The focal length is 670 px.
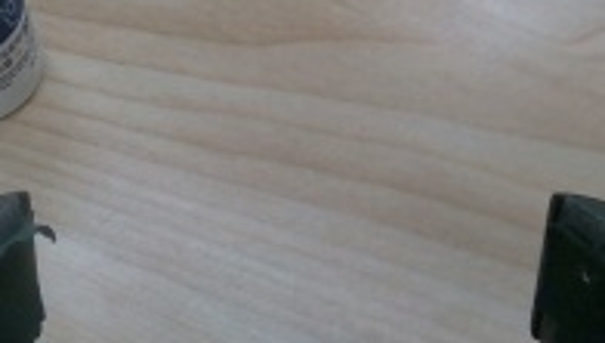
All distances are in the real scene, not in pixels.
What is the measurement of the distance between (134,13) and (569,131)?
10.9 cm

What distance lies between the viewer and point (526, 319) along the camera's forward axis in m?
0.142

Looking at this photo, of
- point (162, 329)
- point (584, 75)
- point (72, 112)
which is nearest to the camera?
point (162, 329)

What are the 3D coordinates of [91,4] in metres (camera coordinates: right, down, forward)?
(-0.054, -0.042, 0.166)

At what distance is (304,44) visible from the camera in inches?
6.64

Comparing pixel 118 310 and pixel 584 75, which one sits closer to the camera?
pixel 118 310

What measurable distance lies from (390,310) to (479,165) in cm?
4.2

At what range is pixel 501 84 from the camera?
0.171 metres

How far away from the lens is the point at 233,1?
172 mm

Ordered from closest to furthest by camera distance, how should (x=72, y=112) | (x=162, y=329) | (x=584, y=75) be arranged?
(x=162, y=329), (x=72, y=112), (x=584, y=75)

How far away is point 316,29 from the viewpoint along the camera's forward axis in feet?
0.562

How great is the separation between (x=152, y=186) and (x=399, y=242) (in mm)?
55

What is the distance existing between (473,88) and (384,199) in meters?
0.040

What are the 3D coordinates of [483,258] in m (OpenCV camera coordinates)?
(0.038, 0.019, 0.147)

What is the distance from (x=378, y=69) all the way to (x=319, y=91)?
1.6 cm

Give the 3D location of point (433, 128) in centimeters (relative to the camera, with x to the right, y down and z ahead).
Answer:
(3.0, -1.0, 16.2)

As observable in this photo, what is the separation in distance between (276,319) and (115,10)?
8.8cm

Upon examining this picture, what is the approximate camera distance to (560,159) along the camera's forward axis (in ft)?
0.532

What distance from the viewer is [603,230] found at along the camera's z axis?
0.086 metres

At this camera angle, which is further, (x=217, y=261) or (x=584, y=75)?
(x=584, y=75)

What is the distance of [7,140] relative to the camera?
14.5 centimetres

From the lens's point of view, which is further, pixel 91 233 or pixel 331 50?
pixel 331 50

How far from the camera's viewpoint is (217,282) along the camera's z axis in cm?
13.6
